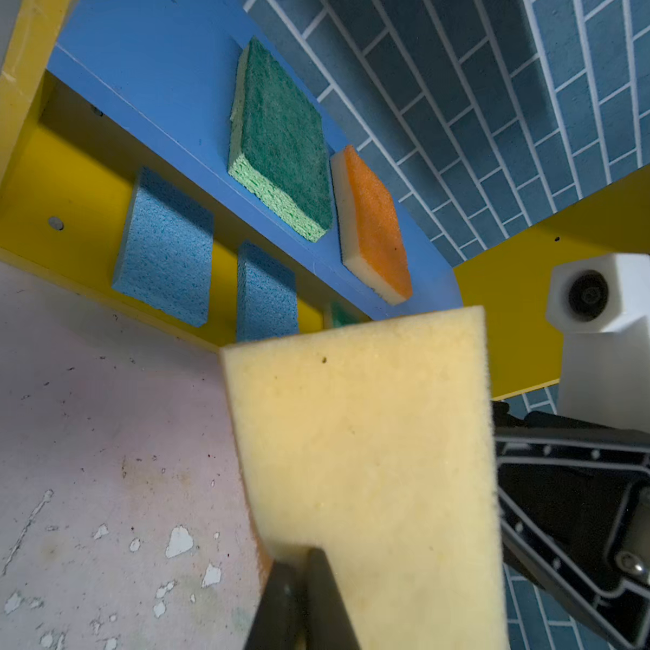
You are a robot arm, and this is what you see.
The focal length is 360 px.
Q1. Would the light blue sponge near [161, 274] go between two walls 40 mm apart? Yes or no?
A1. no

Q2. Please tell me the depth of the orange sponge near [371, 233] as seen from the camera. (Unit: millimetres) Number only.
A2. 275

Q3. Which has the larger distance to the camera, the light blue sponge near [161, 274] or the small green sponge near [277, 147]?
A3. light blue sponge

